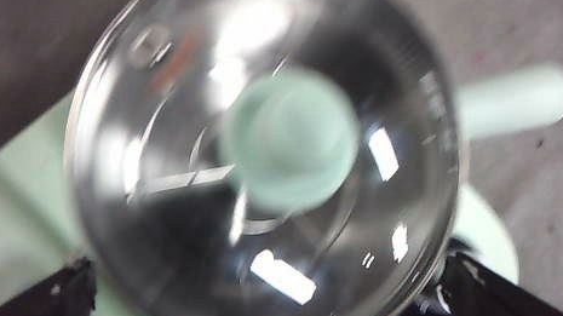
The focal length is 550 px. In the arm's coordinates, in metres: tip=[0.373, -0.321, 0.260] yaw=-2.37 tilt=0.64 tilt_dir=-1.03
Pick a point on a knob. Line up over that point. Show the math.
Knob: at (289, 142)
Spot straight below the gripper: (233, 280)
Offset right in the image ≈ 0.011 m
Offset up in the image ≈ 0.042 m
Image right, in the arm's axes = (cos(yaw), sin(yaw)) = (cos(-2.37), sin(-2.37)) = (-0.717, -0.697)
Image up, in the arm's axes = (-sin(yaw), cos(yaw)) = (0.697, -0.717)
Move = offset right * image right + offset up * image up = 0.011 * (-0.717, -0.697) + 0.042 * (0.697, -0.717) = (0.021, -0.038) m
Target = tip + move = (0.373, -0.321) + (0.021, -0.038) = (0.394, -0.359) m
Distance to move = sqrt(0.021^2 + (-0.038)^2) = 0.043 m
Lined up before the move (within 0.02 m)? 0.043 >= 0.02, so no
